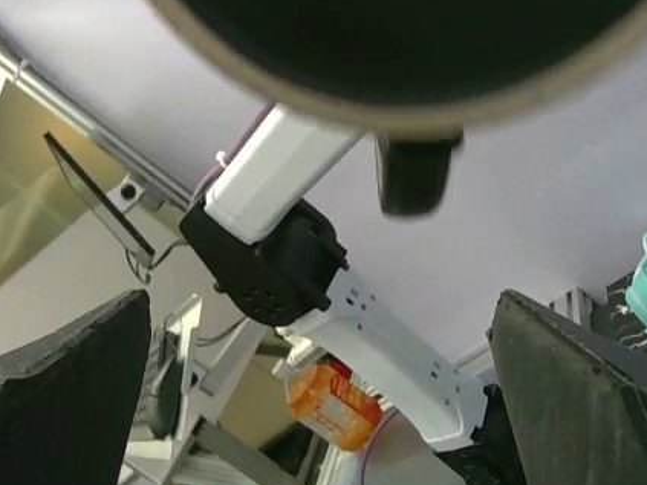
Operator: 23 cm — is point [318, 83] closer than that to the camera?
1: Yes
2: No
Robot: 1
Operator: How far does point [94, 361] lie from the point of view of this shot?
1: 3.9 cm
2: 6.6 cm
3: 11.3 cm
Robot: 3
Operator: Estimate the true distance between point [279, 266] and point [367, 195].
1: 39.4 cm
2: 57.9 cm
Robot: 1
